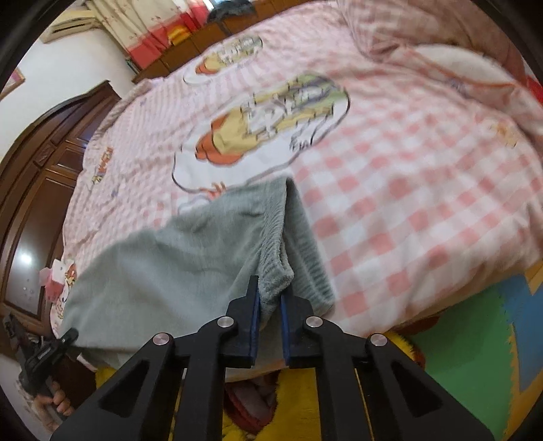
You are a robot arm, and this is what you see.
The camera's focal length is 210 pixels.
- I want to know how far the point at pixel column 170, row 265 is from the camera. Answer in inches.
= 7.5
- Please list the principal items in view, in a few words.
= Bed with printed bedding, grey garment, black gripper jaws, dark wooden furniture
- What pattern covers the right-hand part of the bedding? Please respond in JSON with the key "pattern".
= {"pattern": "checked"}
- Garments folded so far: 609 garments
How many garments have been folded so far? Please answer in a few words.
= 609 garments
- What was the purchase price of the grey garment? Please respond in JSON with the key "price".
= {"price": "cannot be determined from the photo"}
